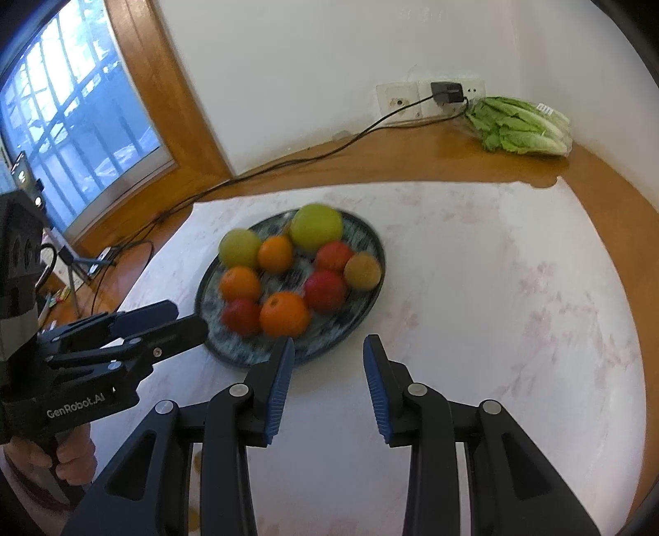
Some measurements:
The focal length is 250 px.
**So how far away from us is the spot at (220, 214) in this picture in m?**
Looks like 0.360 m.

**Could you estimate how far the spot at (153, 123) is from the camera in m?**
Estimated at 0.340 m.

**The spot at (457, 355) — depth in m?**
That's 0.143 m.

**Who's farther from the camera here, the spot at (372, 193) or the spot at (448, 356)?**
My answer is the spot at (372, 193).

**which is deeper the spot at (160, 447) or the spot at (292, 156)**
Looks like the spot at (292, 156).

